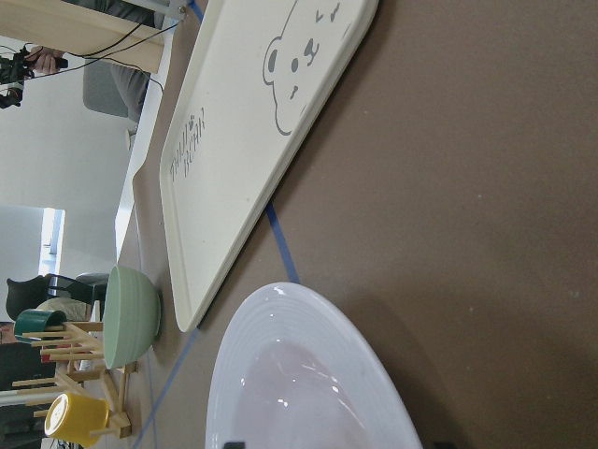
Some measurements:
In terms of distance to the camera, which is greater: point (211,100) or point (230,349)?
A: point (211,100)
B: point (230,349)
A
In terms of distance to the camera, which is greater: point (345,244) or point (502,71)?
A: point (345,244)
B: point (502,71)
A
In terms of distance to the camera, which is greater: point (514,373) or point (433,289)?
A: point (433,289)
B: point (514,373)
A
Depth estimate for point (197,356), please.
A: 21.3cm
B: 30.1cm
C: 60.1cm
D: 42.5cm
D
